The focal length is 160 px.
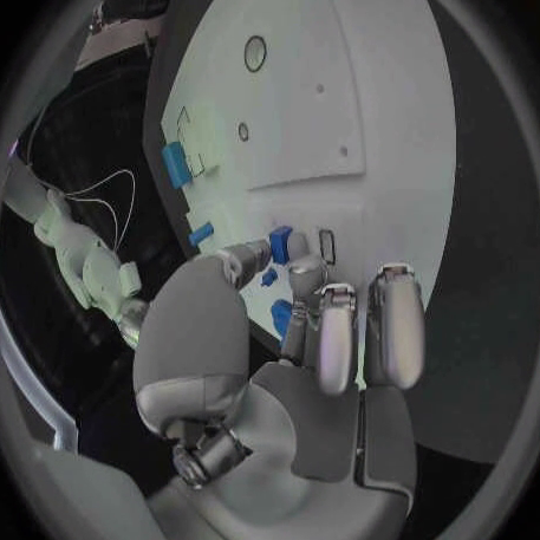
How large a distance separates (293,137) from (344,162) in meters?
0.04

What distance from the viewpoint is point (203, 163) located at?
6.18 inches

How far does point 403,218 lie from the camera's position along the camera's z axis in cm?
7.1

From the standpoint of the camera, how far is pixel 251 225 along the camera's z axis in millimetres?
172

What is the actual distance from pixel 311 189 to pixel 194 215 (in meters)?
0.24

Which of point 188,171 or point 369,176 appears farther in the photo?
point 188,171

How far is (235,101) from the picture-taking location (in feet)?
0.33

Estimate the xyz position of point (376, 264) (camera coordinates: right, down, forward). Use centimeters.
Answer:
(7.4, -0.3, 9.7)

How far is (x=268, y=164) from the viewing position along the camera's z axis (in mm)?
114

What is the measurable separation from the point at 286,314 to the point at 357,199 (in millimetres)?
140

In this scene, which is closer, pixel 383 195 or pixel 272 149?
pixel 383 195

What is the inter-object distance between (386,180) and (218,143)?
6.32 inches

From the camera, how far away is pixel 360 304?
12.2 centimetres

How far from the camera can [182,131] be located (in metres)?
0.16

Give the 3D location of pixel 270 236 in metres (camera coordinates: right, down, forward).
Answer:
(0.000, -0.022, 0.129)

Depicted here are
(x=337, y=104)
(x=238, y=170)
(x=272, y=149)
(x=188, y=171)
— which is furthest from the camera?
(x=188, y=171)

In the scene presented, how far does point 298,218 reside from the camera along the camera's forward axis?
12.0cm

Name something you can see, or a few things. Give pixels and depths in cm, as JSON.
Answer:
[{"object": "board", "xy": [307, 119], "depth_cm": 7.8}]
